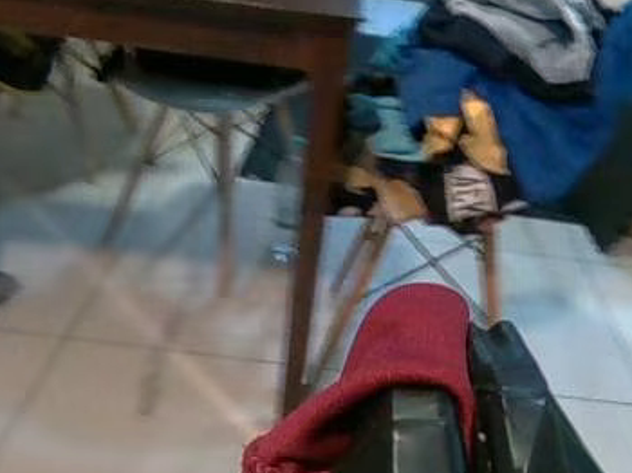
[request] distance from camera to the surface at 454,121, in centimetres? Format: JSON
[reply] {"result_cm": 98.3}
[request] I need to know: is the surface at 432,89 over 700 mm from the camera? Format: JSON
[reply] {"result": true}
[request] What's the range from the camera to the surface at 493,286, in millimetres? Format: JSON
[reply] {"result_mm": 1178}
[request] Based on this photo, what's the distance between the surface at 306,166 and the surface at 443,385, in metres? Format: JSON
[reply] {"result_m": 0.890}
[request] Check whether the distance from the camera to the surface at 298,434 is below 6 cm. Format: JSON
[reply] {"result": false}
